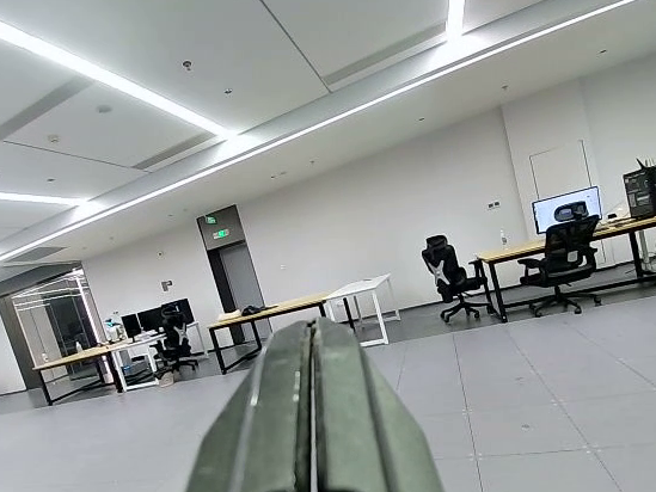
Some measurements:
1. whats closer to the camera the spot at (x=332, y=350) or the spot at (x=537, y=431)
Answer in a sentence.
Of the spot at (x=332, y=350) and the spot at (x=537, y=431), the one in front from the camera's view is the spot at (x=332, y=350).
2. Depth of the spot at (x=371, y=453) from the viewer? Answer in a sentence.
The spot at (x=371, y=453) lies at roughly 5.5 cm from the camera.
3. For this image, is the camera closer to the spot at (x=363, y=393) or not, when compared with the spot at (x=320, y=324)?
yes
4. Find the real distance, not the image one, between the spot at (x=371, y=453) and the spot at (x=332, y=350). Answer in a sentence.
The distance of the spot at (x=371, y=453) from the spot at (x=332, y=350) is about 2.4 cm.
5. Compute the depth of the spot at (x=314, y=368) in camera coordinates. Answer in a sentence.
The spot at (x=314, y=368) has a depth from the camera of 7.3 cm.
